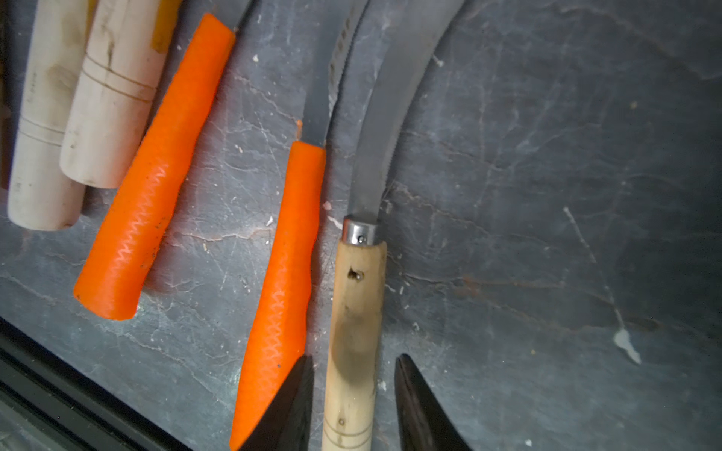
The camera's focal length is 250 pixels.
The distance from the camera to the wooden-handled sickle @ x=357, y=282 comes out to ninety-eight millimetres.
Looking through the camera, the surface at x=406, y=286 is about one hundred fifteen millimetres away.
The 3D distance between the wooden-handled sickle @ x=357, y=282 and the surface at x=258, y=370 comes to sixty-five millimetres.
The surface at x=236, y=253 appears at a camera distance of one hundred thirty millimetres.
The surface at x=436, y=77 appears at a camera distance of ninety-seven millimetres.
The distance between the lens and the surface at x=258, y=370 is one hundred seventeen millimetres.
